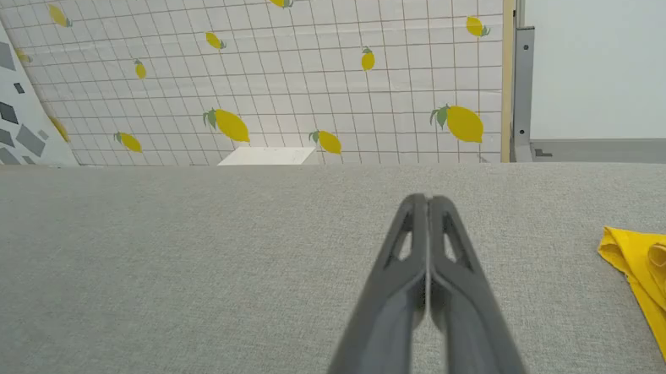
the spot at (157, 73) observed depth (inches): 43.1
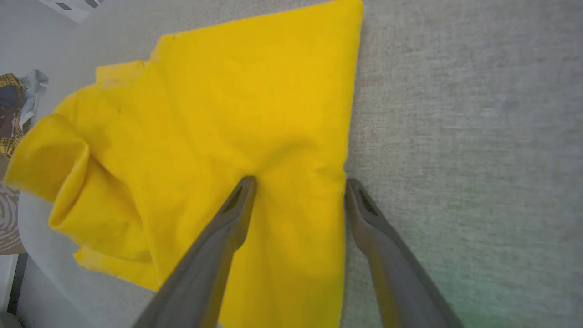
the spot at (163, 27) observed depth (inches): 7.0
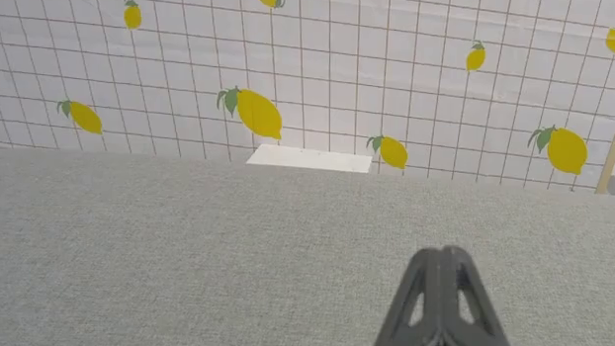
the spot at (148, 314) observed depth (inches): 10.8
